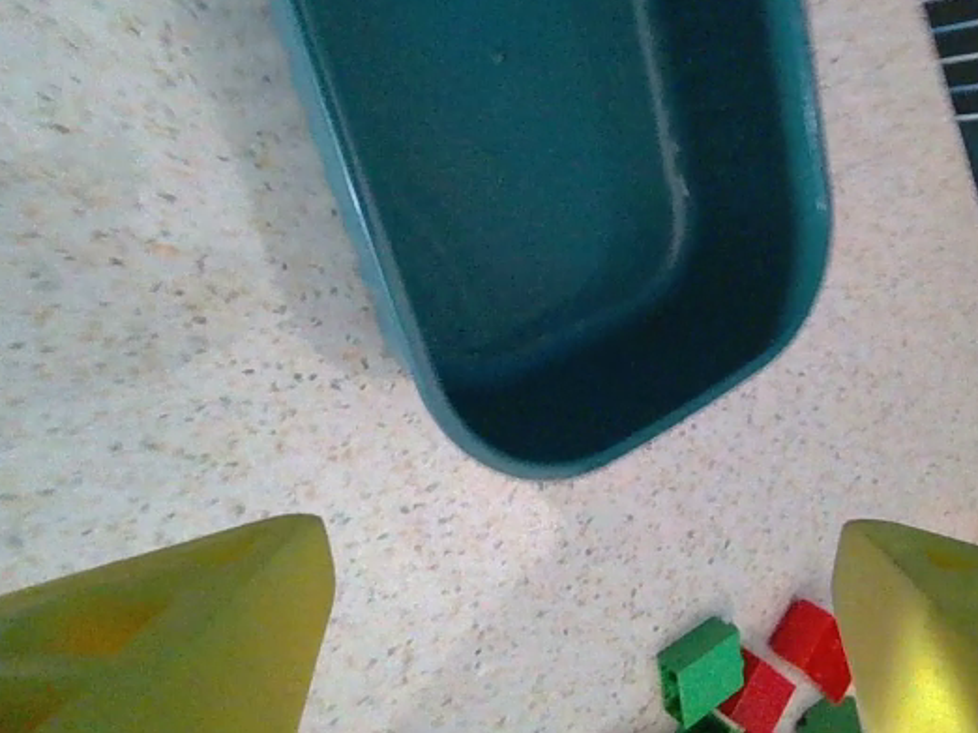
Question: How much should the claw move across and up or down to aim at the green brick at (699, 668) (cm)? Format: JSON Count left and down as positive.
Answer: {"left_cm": -5.4, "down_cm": 23.2}

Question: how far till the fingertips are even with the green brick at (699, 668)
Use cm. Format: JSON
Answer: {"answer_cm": 14.8}

